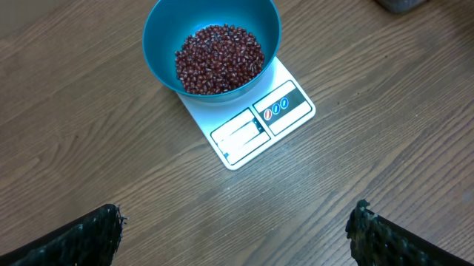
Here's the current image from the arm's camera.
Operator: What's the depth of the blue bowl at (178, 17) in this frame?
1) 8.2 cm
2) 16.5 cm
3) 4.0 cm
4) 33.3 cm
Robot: 4
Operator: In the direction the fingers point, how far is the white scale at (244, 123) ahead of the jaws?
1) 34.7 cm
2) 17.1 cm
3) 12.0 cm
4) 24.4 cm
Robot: 4
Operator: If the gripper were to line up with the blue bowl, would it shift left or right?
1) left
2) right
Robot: 1
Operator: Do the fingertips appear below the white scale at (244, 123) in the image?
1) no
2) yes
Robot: 2
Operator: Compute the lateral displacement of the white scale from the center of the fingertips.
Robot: right by 1.0 cm
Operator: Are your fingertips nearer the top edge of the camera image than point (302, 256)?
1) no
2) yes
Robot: 2
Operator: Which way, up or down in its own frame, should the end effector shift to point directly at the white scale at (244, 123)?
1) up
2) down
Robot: 2
